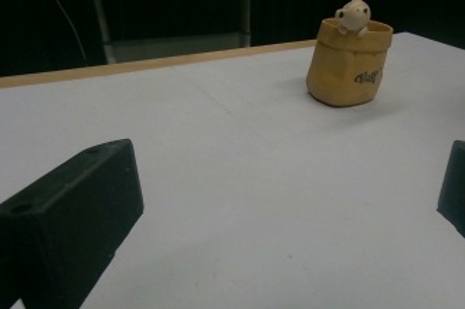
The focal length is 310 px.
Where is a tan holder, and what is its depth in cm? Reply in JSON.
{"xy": [349, 55], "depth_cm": 30.6}
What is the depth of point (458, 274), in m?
0.17
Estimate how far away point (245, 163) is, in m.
0.24
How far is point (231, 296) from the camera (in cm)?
15.1
